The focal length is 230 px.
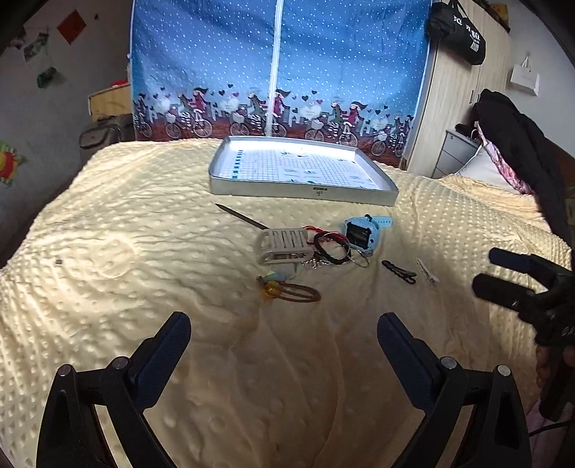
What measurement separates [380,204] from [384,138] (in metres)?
0.886

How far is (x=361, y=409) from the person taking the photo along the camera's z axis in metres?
0.125

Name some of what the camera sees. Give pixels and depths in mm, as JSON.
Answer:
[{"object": "white clip", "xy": [425, 271], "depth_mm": 282}, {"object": "blue curtain wardrobe", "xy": [280, 64], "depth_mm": 840}, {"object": "black hair clip", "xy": [398, 271], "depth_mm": 276}, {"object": "light blue watch", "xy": [362, 230], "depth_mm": 309}, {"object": "thin stick", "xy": [242, 216], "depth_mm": 320}, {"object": "shallow silver tray", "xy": [302, 189], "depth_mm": 377}]

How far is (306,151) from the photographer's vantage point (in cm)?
57.7

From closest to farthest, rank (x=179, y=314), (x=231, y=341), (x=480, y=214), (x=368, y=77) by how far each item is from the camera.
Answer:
(x=179, y=314), (x=231, y=341), (x=480, y=214), (x=368, y=77)

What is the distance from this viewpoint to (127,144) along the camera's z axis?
518 millimetres

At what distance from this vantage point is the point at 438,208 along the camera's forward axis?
43.2 cm

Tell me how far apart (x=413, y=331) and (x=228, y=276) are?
200mm

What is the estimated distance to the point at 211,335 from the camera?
6.16 inches

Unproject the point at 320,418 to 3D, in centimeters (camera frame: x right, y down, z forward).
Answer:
(2.3, 12.3, 11.6)

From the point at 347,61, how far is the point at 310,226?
3.163ft

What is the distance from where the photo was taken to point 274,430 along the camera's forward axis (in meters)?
0.102

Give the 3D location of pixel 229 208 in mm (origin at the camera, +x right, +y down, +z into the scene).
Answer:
(-85, -38, 332)

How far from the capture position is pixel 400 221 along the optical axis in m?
0.397

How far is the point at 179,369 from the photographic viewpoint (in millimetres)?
121

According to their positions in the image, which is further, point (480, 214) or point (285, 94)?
point (285, 94)

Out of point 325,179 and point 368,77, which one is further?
point 368,77

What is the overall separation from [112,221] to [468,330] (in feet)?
1.542
